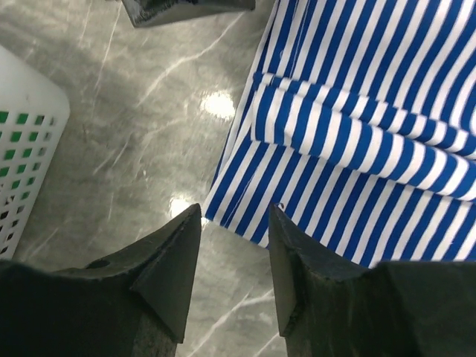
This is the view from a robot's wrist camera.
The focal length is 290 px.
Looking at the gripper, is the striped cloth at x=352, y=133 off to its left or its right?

right

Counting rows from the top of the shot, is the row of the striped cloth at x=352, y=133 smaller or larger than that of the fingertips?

smaller

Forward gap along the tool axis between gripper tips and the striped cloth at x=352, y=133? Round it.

around 0.02 metres

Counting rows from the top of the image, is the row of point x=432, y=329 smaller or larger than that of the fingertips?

larger

